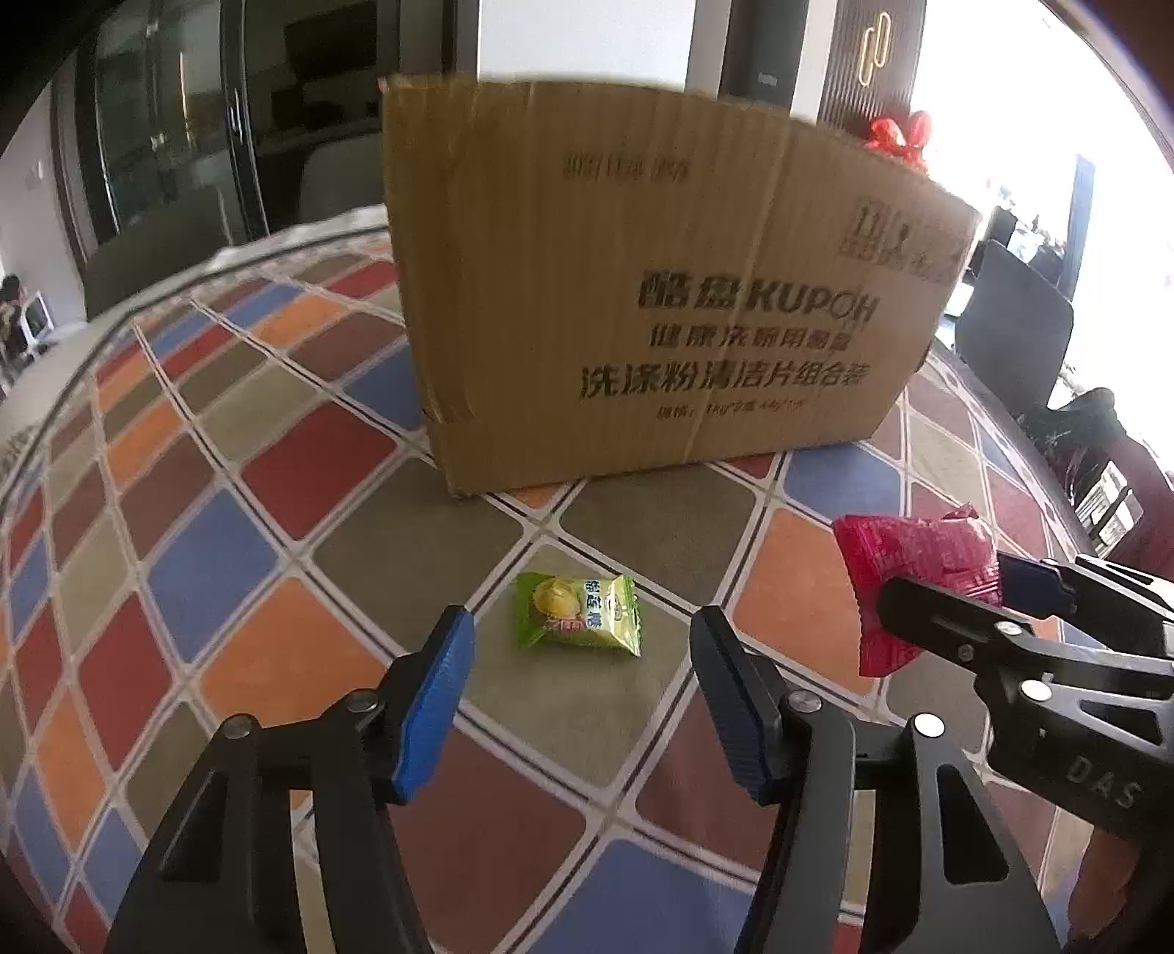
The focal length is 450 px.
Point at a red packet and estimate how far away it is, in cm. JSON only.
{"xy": [952, 551], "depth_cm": 10.9}
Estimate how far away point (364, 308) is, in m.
0.282
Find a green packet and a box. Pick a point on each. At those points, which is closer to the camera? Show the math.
Green packet: pixel (556, 607), depth ≈ 13.9 cm
Box: pixel (633, 276), depth ≈ 11.5 cm
Comparison: 11.5 < 13.9
Answer: box
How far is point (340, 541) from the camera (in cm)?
16.5
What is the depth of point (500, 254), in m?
0.101
